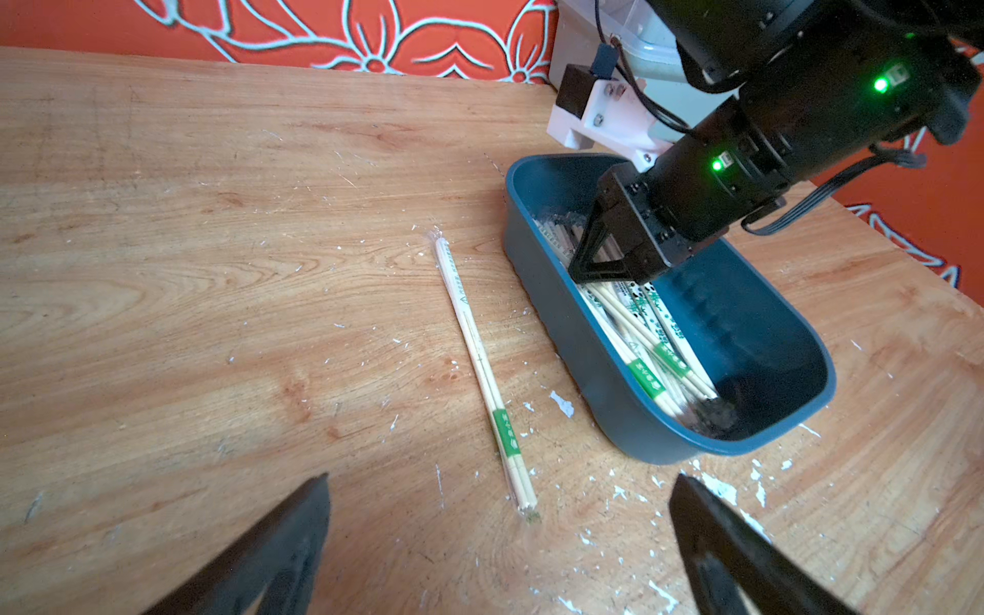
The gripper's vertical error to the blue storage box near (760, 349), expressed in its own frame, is 6.4 centimetres down.
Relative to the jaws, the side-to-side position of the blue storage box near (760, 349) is 20.3 centimetres to the right.
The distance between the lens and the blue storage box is 26.4 centimetres.
